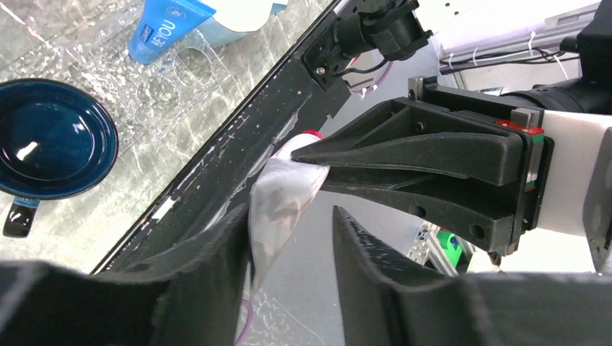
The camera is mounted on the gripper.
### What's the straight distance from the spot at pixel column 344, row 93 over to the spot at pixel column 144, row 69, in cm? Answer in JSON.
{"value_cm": 31.9}

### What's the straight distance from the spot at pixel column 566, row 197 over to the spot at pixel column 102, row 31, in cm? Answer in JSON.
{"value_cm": 40.3}

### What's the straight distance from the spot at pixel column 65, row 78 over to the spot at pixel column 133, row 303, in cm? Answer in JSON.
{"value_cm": 34.5}

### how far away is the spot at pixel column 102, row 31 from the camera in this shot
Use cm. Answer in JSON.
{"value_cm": 31.6}

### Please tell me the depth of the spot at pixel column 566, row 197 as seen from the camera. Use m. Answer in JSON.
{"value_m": 0.138}

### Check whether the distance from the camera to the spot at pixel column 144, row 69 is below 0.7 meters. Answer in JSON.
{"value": true}

